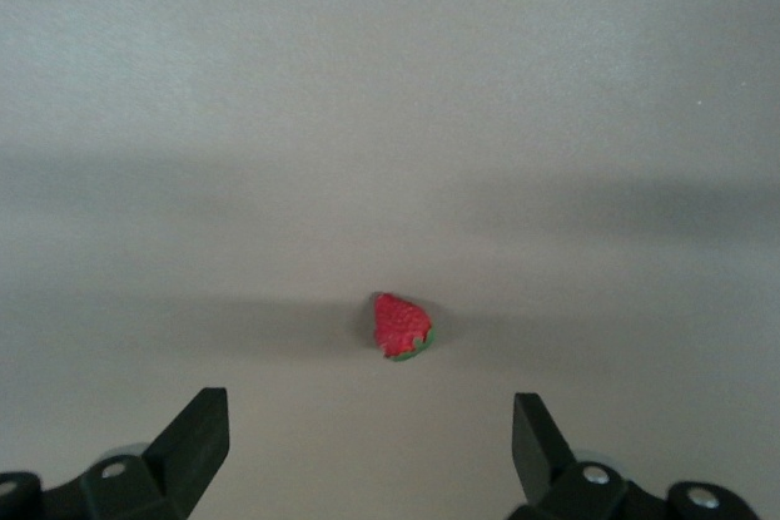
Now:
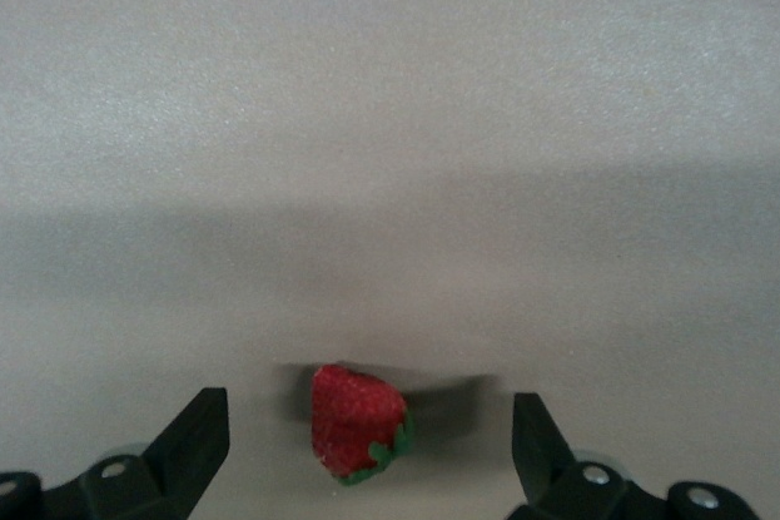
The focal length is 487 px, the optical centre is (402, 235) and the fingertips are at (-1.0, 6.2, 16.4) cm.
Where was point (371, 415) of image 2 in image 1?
[412, 324]
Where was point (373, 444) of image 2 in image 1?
[412, 340]
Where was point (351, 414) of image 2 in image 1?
[399, 321]
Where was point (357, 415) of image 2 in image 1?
[403, 323]
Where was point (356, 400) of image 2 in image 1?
[403, 314]
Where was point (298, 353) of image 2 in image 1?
[356, 284]
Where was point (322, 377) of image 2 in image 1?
[378, 300]
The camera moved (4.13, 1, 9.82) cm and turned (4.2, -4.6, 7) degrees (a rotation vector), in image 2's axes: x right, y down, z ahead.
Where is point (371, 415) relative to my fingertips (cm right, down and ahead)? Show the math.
Same point in image 1: (412, 324)
Lens distortion: small
With the camera's turn undone = (412, 324) rotated by (-4.2, 4.6, -7) degrees = (465, 358)
Disparity in x = 465 − 371 = 94 px
Pixels from centre = 465 − 402 = 63 px
Depth = (focal length × move right − pixels from centre × move ahead) ÷ disparity = (487 × 4.13 − 63 × 9.82) ÷ 94 = (2011.31 − 618.66) ÷ 94 = 1392.65 ÷ 94 = 14.8 cm
Right of the camera = (x − centre x) × depth ÷ focal length = (371 − 402) × 14.8 ÷ 487 = -0.9 cm
Down from the camera = (y − centre y) × depth ÷ focal length = (415 − 235) × 14.8 ÷ 487 = 5.5 cm
From the fingertips = (right, down, depth) − fingertips = (-0.9, 5.5, 14.8) − (-1.0, 6.2, 16.4) = (0.1, -0.7, -1.6) cm
Is that point where the fingertips would close? yes
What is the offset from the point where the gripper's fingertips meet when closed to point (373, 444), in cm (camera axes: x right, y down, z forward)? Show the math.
Same point in image 1: (412, 340)
Lens distortion: small
With the camera's turn undone = (412, 340) rotated by (-4.2, 4.6, -7) degrees = (467, 374)
Disparity in x = 467 − 373 = 94 px
Pixels from centre = 467 − 402 = 65 px
Depth = (focal length × move right − pixels from centre × move ahead) ÷ disparity = (487 × 4.13 − 65 × 9.82) ÷ 94 = (2011.31 − 638.3) ÷ 94 = 1373.01 ÷ 94 = 14.6 cm
Right of the camera = (x − centre x) × depth ÷ focal length = (373 − 402) × 14.6 ÷ 487 = -0.9 cm
Down from the camera = (y − centre y) × depth ÷ focal length = (444 − 235) × 14.6 ÷ 487 = 6.3 cm
From the fingertips = (right, down, depth) − fingertips = (-0.9, 6.3, 14.6) − (-1.0, 6.2, 16.4) = (0.1, 0.1, -1.8) cm
Is that point where the fingertips would close? yes
